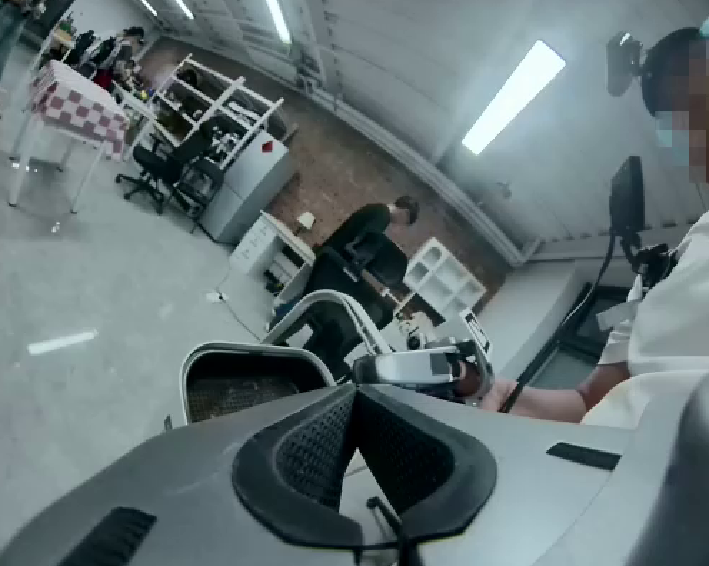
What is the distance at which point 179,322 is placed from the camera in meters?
1.167

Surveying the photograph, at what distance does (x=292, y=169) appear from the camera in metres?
2.747

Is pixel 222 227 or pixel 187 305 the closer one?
pixel 187 305

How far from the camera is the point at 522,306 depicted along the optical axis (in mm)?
2180

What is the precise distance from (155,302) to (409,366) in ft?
5.349

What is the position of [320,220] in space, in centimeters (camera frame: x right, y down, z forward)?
(-47.7, -88.9, 298.7)

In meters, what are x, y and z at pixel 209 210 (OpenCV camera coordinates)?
(-1.917, -0.959, 2.455)

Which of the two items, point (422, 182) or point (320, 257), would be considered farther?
point (422, 182)

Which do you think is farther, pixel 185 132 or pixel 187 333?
pixel 185 132

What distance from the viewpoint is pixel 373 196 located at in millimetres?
2911

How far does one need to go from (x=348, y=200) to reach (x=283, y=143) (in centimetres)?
143.6

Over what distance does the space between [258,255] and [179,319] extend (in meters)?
1.447

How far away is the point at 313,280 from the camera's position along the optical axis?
3.874 ft

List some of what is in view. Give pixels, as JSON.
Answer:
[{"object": "container", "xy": [240, 382]}]

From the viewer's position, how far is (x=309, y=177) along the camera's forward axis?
116.31 inches

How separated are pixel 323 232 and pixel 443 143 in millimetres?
1904

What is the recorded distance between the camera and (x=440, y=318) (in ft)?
9.069

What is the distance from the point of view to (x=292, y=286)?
101.77 inches
